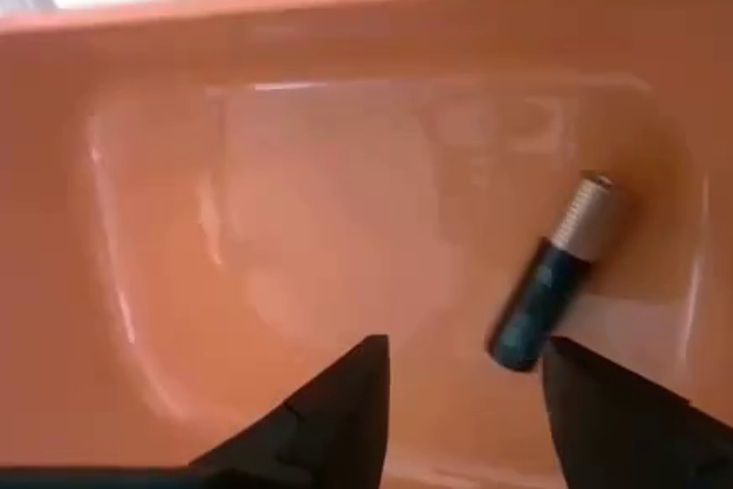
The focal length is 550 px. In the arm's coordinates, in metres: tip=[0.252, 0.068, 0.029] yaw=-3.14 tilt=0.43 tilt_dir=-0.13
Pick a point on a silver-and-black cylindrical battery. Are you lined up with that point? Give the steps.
Silver-and-black cylindrical battery: at (572, 249)
Where the gripper would land: (506, 307)
Offset right in the image: about 0.014 m
Offset up in the image: about 0.016 m
Image right, in the arm's axes = (cos(yaw), sin(yaw)) = (cos(-3.14), sin(-3.14)) = (-1.000, -0.002)
Image up, in the arm's axes = (-sin(yaw), cos(yaw)) = (0.002, -1.000)
Move = offset right * image right + offset up * image up = 0.014 * (-1.000, -0.002) + 0.016 * (0.002, -1.000) = (-0.014, -0.016) m
New position = tip + move = (0.252, 0.068) + (-0.014, -0.016) = (0.238, 0.052) m
Distance to move = sqrt((-0.014)^2 + (-0.016)^2) = 0.021 m
Lined up (within 0.02 m)? 0.021 >= 0.02, so no
